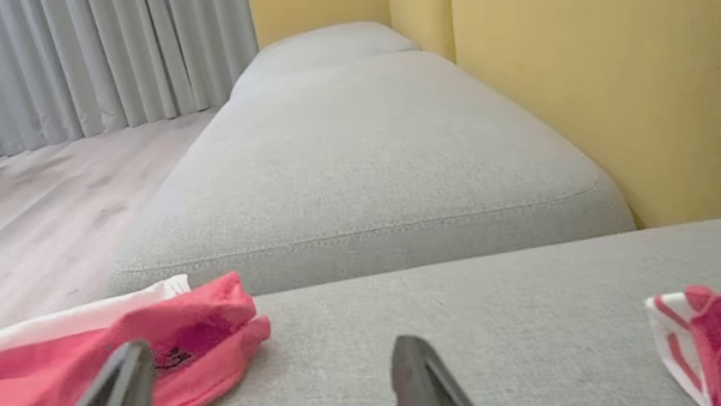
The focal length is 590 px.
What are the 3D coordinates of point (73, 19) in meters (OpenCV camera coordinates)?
(-1.656, -1.066, 3.426)

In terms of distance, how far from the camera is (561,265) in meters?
0.38

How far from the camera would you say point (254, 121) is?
102.4 centimetres

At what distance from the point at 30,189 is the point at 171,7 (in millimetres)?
1451

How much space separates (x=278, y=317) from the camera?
0.36 m

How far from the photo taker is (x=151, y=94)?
11.771 ft

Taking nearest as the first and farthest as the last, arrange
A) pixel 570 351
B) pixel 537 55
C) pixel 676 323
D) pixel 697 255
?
pixel 676 323
pixel 570 351
pixel 697 255
pixel 537 55

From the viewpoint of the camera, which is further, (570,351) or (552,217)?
(552,217)

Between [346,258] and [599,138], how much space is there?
1.089ft

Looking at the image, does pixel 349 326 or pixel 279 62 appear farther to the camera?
pixel 279 62

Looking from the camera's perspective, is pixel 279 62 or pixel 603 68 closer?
pixel 603 68

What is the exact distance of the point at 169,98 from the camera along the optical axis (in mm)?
3610

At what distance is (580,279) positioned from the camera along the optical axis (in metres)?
0.36

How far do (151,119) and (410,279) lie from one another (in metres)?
3.54

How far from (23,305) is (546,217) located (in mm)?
1288

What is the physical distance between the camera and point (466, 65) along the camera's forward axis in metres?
1.40

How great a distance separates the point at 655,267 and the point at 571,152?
33.2 centimetres

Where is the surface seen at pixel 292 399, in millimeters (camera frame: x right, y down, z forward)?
(-31, 92, 268)

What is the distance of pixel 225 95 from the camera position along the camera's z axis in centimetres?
362.2

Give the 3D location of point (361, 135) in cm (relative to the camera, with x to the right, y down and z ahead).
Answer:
(-0.2, -8.4, 80.5)

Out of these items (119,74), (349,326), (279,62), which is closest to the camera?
(349,326)

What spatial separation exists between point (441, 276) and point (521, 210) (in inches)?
9.07

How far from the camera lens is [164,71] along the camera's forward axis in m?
3.56
